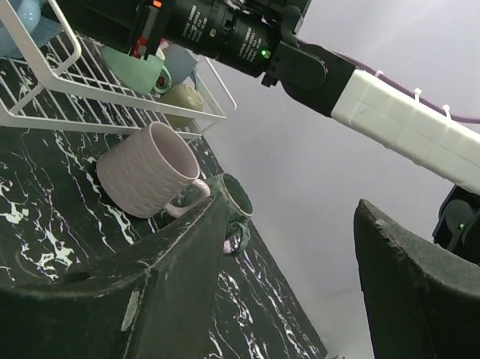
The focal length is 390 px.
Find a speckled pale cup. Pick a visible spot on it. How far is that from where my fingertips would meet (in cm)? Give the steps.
Where the fingertips would meet: at (287, 208), depth ~ 14.9 cm
Speckled pale cup: at (147, 170), depth ~ 45.2 cm
Ahead = object depth - fingertip depth = 45.2 - 14.9 = 30.3 cm
Right of the fingertips ~ -16.6 cm
Down from the fingertips ~ -0.5 cm
Total distance = sqrt(ahead**2 + right**2 + down**2) = sqrt(30.3**2 + (-16.6)**2 + (-0.5)**2) = 34.6 cm
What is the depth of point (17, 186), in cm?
35.9
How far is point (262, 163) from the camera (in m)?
0.884
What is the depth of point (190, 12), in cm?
35.7
